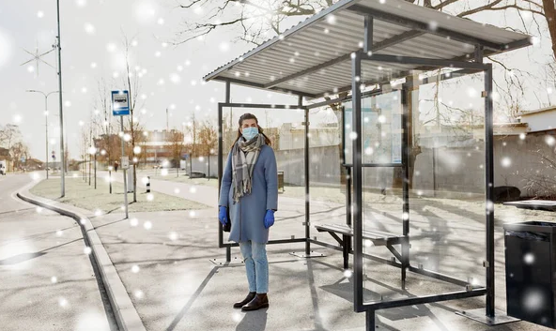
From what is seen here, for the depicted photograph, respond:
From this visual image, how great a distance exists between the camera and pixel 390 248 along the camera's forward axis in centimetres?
619

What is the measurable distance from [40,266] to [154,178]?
40420mm

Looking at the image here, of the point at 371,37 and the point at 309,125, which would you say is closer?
the point at 371,37

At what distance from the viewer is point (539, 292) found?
14.4ft

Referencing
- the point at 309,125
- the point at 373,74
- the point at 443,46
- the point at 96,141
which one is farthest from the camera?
the point at 96,141

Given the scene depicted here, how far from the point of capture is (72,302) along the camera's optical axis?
19.8 ft

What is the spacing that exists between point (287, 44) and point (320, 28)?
760 millimetres

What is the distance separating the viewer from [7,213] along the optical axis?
1686 centimetres

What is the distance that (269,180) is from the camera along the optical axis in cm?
534

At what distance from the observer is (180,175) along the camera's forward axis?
5462cm

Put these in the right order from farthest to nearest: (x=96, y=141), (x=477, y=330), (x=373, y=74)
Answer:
(x=96, y=141) → (x=373, y=74) → (x=477, y=330)

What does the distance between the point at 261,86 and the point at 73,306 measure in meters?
4.34

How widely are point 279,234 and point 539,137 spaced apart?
1313 centimetres

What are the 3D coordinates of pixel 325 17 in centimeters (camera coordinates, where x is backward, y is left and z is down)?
(-489, -43, -134)

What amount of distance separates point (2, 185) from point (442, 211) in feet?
113

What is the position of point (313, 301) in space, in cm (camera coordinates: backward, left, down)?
(-567, -37, 142)

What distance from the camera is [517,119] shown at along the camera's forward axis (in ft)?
75.1

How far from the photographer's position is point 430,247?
928 cm

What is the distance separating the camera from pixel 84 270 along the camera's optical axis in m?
7.82

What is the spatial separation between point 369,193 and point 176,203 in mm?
8973

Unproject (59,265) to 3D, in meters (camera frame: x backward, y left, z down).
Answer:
(-8.15, 3.28, 1.51)

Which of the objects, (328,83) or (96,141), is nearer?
(328,83)

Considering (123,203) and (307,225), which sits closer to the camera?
(307,225)
